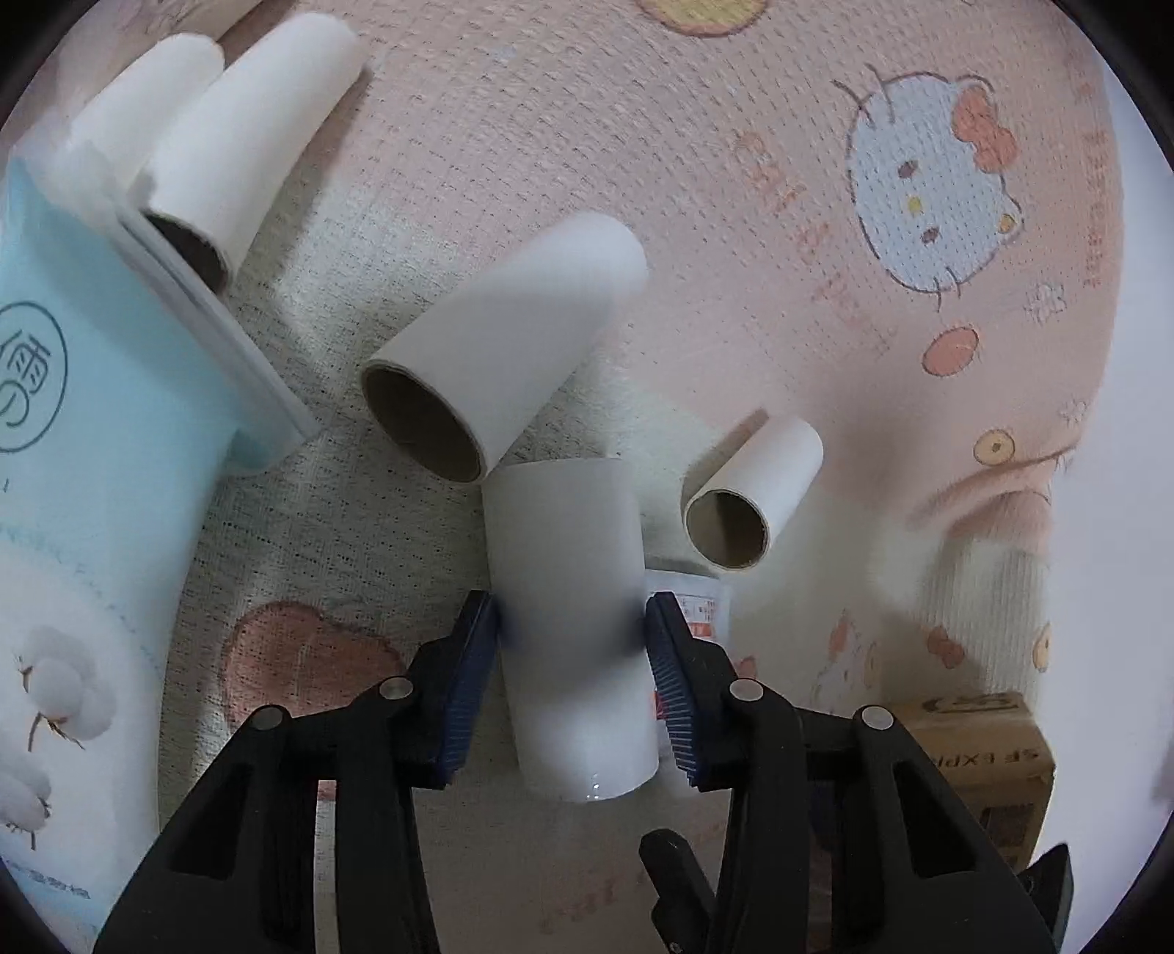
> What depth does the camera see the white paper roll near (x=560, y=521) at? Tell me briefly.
Roughly 11.1cm from the viewpoint.
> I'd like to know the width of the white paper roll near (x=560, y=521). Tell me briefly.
I'd estimate 3.6cm.
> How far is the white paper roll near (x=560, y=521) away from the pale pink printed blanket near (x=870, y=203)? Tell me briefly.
Just about 24.7cm.
